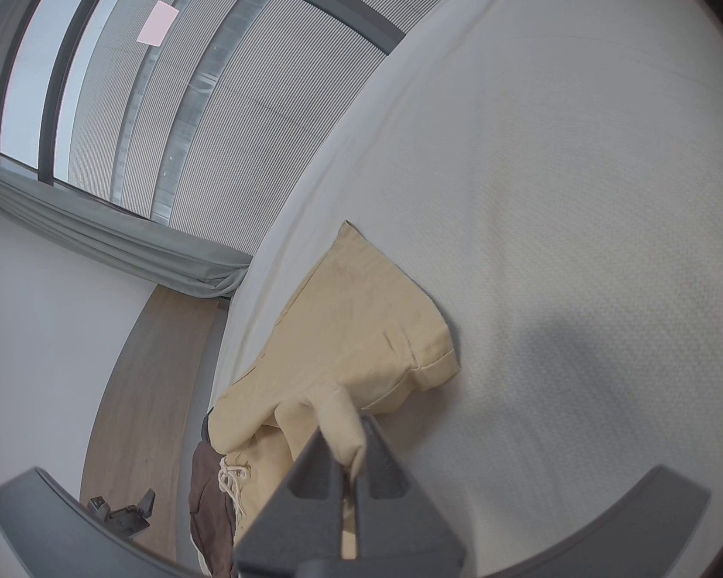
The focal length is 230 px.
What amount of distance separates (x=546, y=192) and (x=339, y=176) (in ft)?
1.231

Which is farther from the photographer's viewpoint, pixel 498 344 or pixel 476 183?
pixel 476 183

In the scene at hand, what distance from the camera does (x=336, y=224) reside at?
1.045ft

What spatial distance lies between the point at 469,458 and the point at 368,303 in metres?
0.112

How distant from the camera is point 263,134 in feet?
2.621

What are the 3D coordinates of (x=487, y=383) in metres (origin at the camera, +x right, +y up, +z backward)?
(0.060, -0.044, -0.095)

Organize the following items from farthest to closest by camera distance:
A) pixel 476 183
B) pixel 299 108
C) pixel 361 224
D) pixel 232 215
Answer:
pixel 232 215 > pixel 299 108 > pixel 361 224 > pixel 476 183

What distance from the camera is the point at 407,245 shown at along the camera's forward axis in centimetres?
17.8

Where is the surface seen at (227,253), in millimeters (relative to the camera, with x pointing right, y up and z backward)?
(-736, 200, -1117)

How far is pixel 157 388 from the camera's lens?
2.323 ft

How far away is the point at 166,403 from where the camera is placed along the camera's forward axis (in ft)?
2.287

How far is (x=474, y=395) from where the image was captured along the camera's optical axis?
0.319ft

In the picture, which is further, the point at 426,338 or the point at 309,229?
the point at 309,229

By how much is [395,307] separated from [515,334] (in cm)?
6.8

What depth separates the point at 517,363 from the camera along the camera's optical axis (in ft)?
0.287

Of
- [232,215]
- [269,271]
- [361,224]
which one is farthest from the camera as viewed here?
[232,215]

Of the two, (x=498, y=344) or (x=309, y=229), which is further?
(x=309, y=229)

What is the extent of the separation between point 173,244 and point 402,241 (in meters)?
1.272

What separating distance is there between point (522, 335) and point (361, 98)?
82.1 centimetres

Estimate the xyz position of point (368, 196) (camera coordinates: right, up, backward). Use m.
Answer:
(0.009, 0.113, -0.267)

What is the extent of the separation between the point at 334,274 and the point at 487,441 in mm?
198

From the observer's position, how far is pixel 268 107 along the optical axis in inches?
29.11

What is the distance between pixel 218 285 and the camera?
111.9cm
